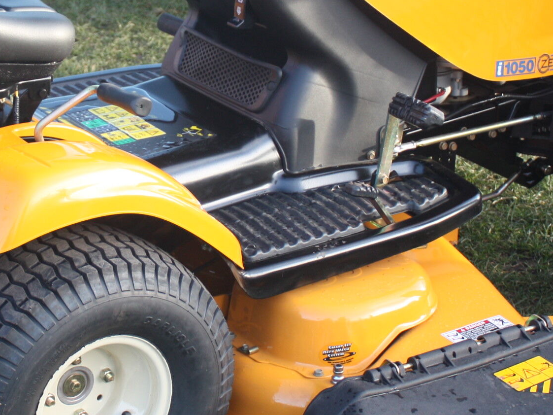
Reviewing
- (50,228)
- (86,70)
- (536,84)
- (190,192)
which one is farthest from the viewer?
(86,70)

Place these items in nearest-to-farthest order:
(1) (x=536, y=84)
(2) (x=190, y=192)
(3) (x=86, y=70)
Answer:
(2) (x=190, y=192)
(1) (x=536, y=84)
(3) (x=86, y=70)

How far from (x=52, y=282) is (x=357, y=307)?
29.0 inches

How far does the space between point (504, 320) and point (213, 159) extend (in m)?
0.72

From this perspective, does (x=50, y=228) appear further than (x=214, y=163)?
No

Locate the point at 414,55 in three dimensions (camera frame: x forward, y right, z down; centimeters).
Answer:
(296, 32, -35)

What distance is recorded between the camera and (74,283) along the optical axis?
88.2 inches

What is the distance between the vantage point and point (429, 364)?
2633 mm

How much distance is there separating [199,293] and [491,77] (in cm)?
100

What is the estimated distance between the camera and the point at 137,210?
2312 millimetres

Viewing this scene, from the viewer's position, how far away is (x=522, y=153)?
11.3 ft

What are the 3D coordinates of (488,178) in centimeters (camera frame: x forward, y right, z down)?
(405, 66, -9)

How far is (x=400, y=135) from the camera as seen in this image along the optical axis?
2989 millimetres

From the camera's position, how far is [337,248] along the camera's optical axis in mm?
2700

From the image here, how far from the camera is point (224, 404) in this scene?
2507 mm

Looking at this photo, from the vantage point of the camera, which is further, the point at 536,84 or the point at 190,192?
the point at 536,84

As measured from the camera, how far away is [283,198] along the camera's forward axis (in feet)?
9.23

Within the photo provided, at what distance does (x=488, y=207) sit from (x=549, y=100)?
60cm

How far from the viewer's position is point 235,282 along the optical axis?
273 centimetres

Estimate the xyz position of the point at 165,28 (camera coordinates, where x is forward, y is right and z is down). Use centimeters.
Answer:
(326, -29, -47)

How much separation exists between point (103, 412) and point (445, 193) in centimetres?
98

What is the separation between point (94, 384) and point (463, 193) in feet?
3.41

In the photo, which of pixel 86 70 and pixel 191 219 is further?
pixel 86 70
